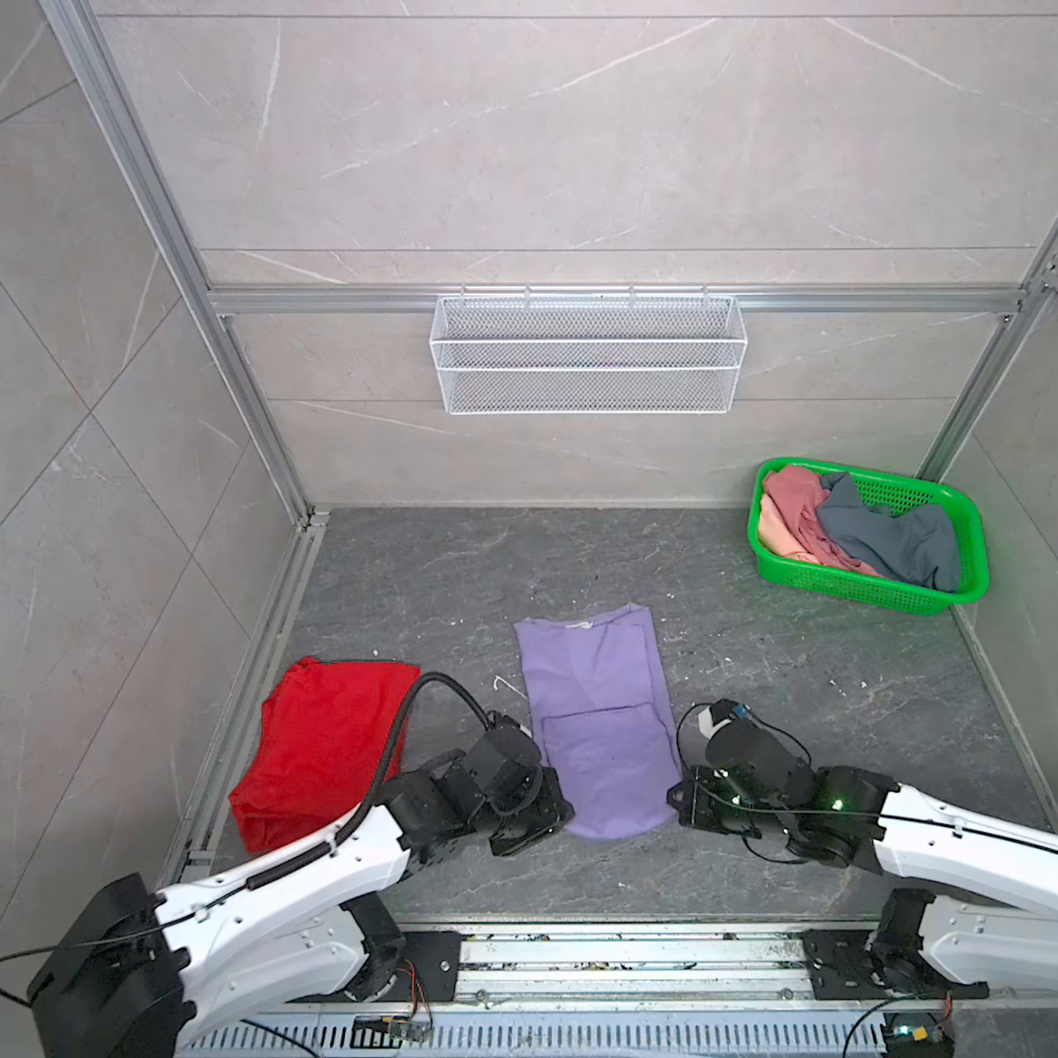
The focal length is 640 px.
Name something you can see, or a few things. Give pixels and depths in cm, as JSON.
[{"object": "pink t shirt", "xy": [790, 523], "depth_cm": 106.0}, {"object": "white wire mesh shelf", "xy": [486, 363], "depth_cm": 89.5}, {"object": "dark grey t shirt", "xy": [917, 544], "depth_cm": 108.4}, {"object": "green plastic basket", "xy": [853, 536], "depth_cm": 105.8}]
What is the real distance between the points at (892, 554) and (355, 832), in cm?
91.5
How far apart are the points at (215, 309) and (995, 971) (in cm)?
120.9
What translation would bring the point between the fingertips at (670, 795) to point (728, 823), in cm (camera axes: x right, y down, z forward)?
4.6, -1.2, -11.3
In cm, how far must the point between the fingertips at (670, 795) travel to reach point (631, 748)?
13.3
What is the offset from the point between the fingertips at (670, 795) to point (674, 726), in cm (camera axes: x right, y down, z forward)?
2.4, -5.2, 13.3
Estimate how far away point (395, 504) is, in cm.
125.0
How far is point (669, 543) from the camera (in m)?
1.180
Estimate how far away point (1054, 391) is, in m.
0.927
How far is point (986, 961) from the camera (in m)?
0.578
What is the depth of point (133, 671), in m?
0.812
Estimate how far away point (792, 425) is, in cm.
112.2
